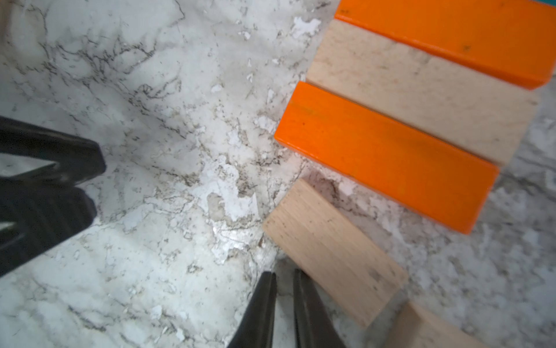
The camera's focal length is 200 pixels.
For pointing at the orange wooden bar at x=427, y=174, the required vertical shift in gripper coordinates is up.
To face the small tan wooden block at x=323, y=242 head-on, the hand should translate 0.019 m right and 0.025 m up.
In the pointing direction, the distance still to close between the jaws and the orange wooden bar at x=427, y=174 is 0.009 m.
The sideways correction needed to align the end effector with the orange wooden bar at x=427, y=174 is 0.061 m right.
